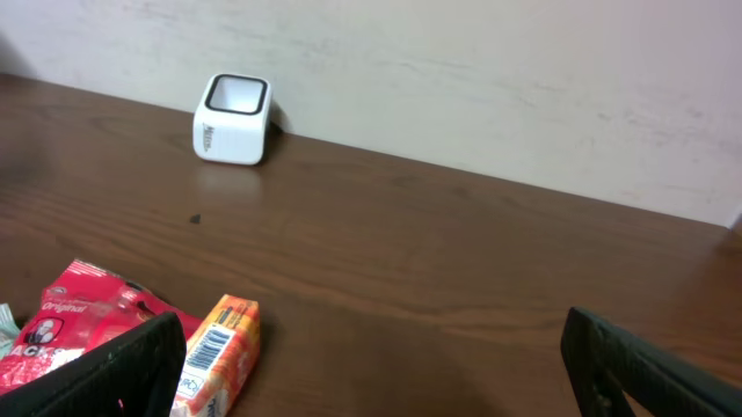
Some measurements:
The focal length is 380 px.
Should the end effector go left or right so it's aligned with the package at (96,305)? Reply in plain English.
With the gripper as reference, the package at (96,305) sits to the left.
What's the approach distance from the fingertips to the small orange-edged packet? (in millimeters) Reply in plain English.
Along the gripper's pointing direction, the small orange-edged packet lies ahead of the fingertips by 91 mm.
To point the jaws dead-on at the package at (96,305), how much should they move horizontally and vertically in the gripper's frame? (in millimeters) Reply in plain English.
The alignment correction needed for the package at (96,305) in the end effector's frame is 170 mm to the left and 82 mm down.
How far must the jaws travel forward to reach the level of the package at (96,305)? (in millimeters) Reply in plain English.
The forward distance from the fingertips along the tool axis to the package at (96,305) is 113 mm.
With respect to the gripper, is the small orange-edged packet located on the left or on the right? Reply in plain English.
The lateral correction needed for the small orange-edged packet is to the left.
